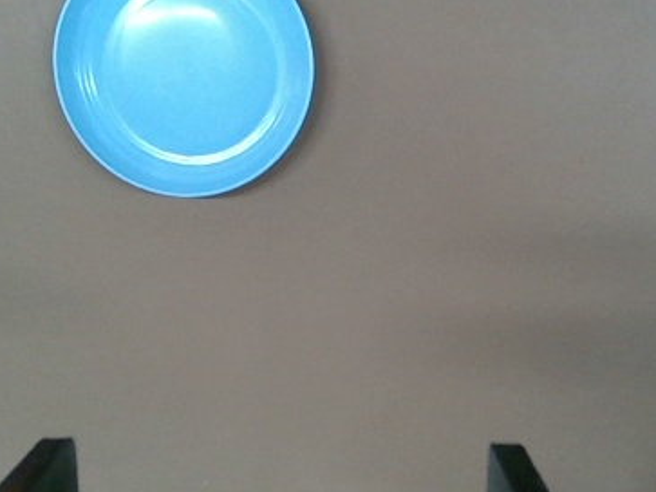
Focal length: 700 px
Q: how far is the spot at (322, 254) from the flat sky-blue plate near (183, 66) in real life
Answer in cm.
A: 18.6 centimeters.
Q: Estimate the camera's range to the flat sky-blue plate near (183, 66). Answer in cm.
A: 54.0 centimeters.
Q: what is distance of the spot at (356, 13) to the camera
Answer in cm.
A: 52.8 centimeters.
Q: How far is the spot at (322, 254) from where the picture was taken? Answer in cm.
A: 57.7 centimeters.
